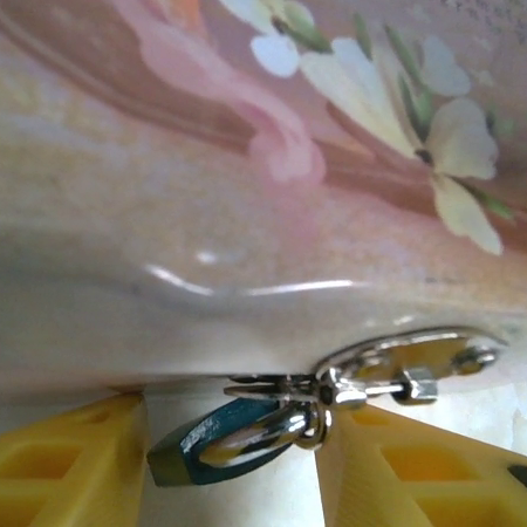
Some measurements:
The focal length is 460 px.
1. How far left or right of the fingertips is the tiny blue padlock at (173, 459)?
From here, 0.010 metres to the left.
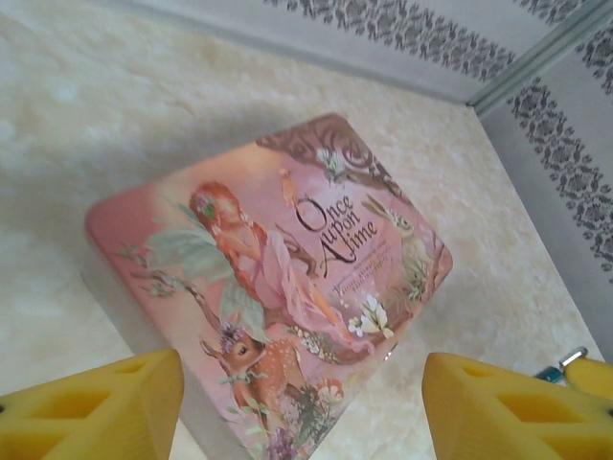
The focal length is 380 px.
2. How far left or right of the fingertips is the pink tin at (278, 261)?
From here, 0.016 metres to the left.
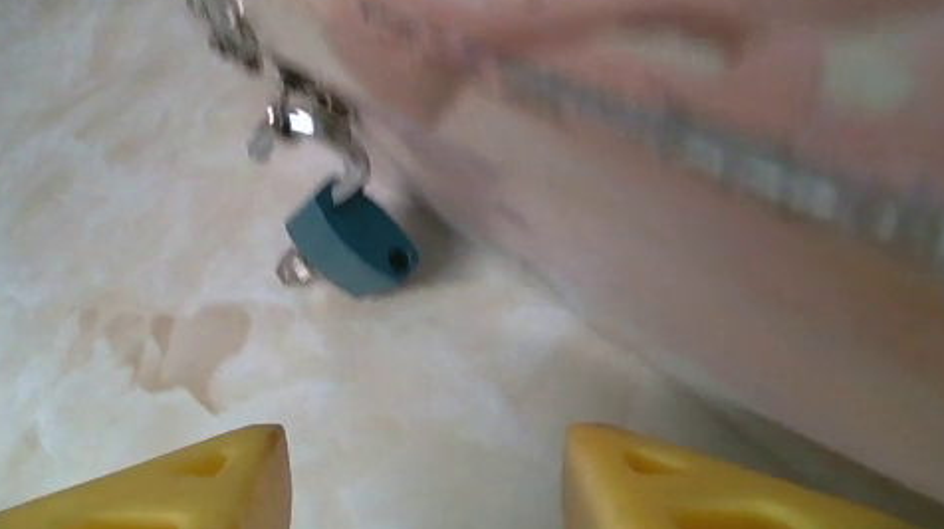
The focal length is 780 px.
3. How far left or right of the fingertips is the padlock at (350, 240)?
From here, 0.014 metres to the left.
